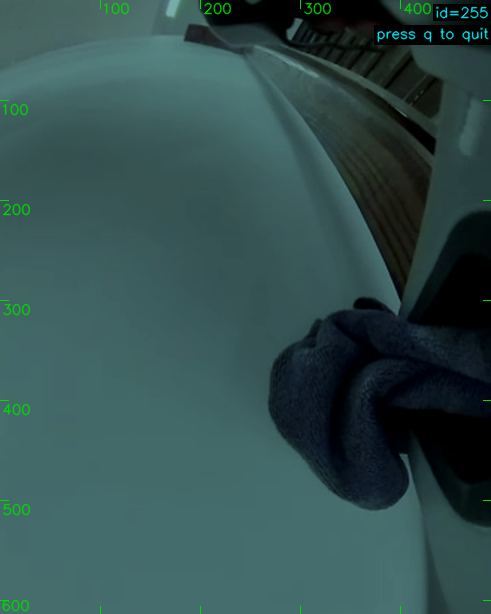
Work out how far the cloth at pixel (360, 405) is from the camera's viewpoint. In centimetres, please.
7.4 cm
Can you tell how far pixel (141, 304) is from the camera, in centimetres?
11.4 cm
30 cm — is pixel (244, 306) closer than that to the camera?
yes
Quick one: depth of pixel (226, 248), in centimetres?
14.8 cm
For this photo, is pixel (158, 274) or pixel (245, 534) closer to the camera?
pixel (245, 534)
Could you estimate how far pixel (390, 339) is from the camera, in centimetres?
8.1 cm
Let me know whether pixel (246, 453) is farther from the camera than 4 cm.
yes
